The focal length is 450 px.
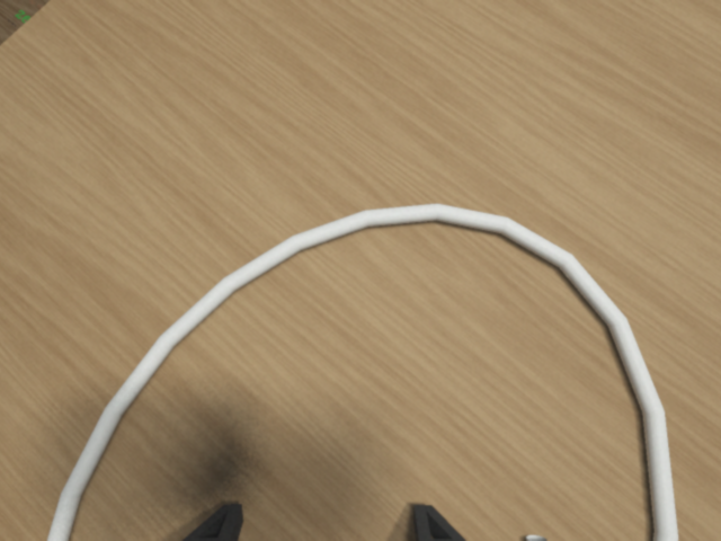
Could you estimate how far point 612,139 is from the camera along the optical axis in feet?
0.469

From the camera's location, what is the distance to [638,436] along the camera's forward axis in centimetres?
12.3

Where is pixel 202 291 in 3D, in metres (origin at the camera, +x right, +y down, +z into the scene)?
(-0.048, 0.006, 0.137)

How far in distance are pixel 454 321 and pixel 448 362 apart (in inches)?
0.46

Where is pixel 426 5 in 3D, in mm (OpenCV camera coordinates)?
(23, -92, 157)

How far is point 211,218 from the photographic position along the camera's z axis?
0.467ft

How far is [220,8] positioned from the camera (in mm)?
161

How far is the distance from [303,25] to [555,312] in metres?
0.127

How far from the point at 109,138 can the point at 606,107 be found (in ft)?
0.536

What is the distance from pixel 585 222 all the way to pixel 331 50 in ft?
0.330

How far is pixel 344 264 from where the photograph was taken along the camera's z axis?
137 millimetres

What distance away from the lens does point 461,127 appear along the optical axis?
0.146 m

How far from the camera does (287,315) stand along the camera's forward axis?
13.4cm

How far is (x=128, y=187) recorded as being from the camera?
0.146 m

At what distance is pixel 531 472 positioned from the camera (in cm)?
12.2

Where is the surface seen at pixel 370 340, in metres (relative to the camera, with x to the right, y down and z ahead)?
(0.003, 0.021, 0.132)
